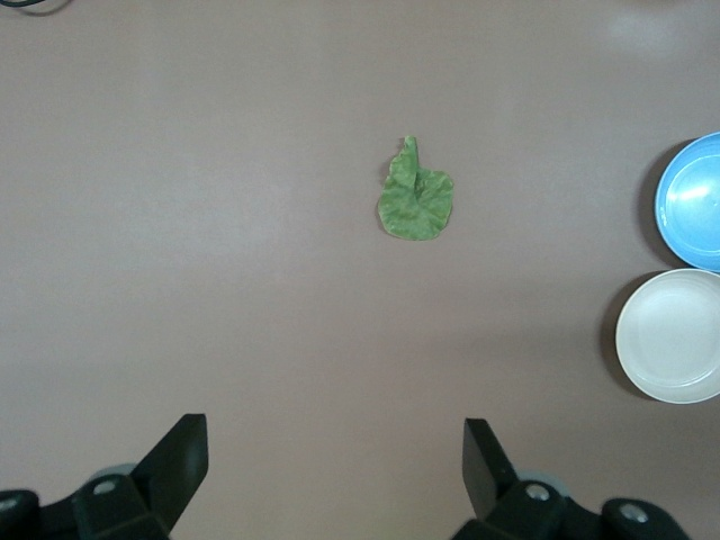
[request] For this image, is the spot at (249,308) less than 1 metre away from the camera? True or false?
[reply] true
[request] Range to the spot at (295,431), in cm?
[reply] 67.1 centimetres
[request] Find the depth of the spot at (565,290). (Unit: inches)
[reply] 25.5 inches
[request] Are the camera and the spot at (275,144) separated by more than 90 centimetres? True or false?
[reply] false
